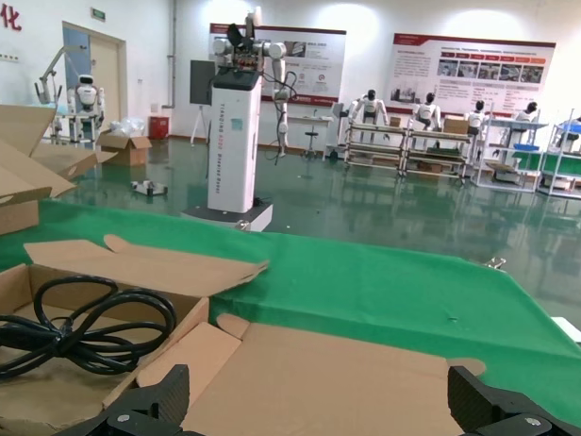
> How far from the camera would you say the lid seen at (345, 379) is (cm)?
Approx. 38.7 cm
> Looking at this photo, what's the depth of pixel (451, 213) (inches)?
Approx. 164.6 in
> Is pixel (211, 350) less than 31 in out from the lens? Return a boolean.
True
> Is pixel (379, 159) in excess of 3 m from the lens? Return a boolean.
True
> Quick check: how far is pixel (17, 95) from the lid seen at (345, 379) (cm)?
Approx. 572.2 cm
